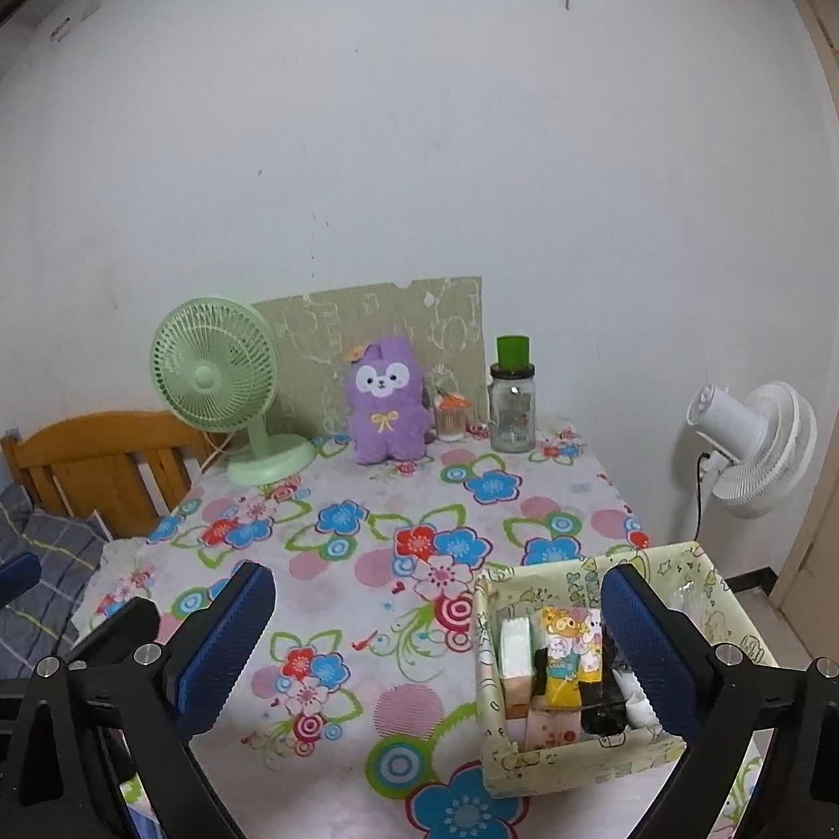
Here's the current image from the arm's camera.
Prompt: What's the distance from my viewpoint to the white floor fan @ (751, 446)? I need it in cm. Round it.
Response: 60 cm

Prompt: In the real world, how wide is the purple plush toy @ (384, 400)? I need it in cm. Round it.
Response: 13 cm

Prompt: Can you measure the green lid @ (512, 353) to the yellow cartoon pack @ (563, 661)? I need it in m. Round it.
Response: 0.47 m

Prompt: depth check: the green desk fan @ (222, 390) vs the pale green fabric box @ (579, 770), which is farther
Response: the green desk fan

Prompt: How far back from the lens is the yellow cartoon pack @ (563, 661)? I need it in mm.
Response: 234 mm

